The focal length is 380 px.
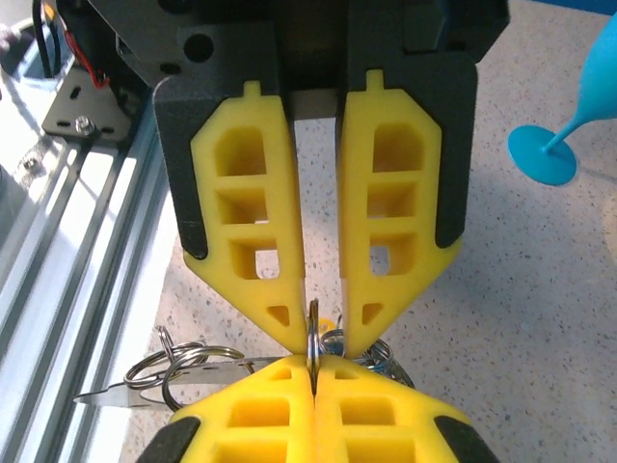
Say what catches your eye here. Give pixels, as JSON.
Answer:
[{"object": "keyring", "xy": [313, 327]}]

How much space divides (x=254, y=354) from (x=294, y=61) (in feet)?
0.684

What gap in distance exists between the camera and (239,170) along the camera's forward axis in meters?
0.089

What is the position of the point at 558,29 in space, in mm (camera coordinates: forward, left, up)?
(490, -327, 270)

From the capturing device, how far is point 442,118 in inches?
3.05

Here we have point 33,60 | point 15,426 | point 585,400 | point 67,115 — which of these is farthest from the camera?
point 33,60

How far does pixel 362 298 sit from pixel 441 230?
2.3 cm

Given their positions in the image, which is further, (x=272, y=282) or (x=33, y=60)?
(x=33, y=60)

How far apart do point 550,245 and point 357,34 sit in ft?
1.104

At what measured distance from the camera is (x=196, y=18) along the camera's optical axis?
0.252 ft

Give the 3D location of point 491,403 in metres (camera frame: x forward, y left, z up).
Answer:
(0.267, -0.129, -0.120)

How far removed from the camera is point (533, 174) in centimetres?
36.7

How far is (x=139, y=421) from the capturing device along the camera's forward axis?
231 mm

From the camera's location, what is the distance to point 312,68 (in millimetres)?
99

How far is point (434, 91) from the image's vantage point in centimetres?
7.6

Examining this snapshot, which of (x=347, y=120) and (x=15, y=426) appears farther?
(x=15, y=426)

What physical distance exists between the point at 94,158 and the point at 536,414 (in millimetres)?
392

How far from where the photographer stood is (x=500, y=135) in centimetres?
38.7
